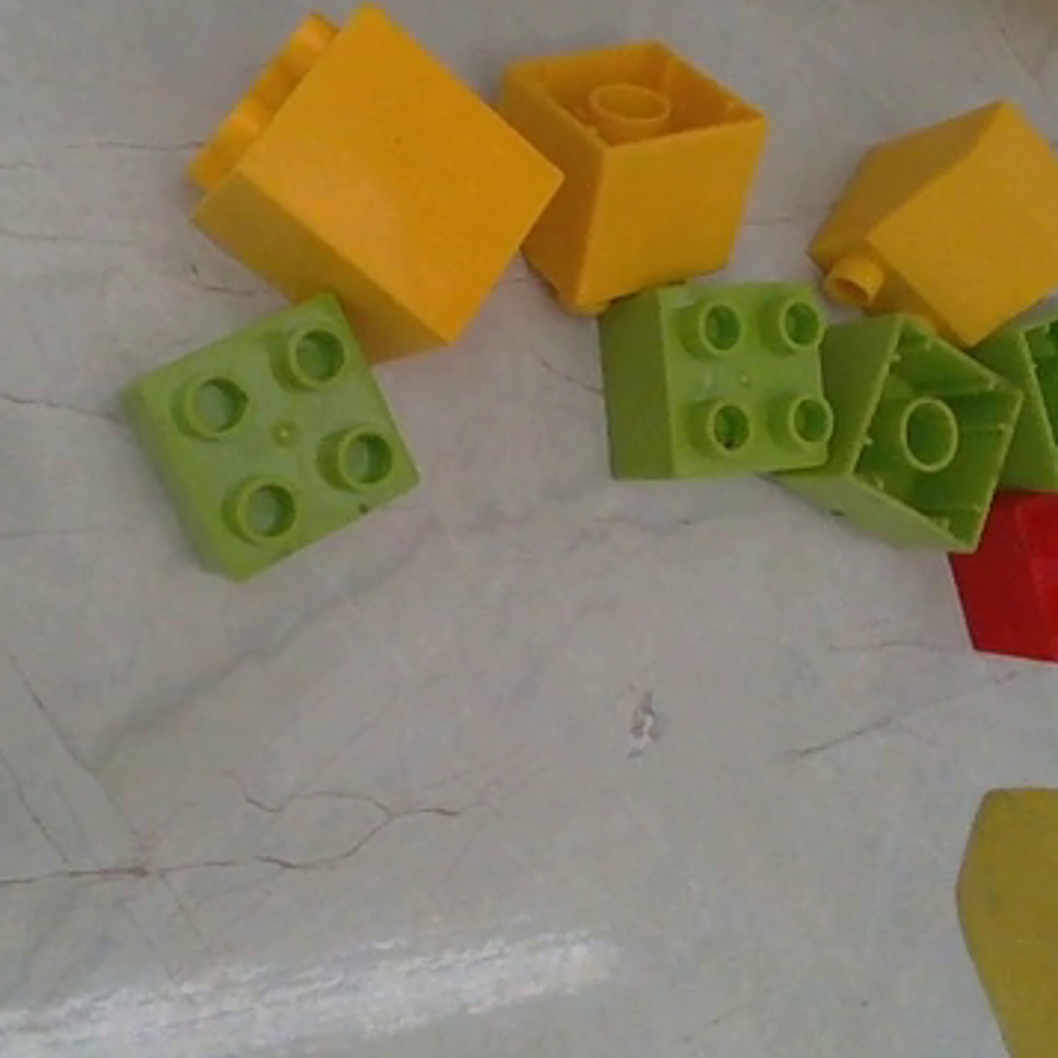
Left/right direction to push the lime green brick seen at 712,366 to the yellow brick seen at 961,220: right.
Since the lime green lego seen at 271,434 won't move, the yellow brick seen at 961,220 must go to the left in the image to meet it.
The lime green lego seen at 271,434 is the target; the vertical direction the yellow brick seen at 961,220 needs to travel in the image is down.
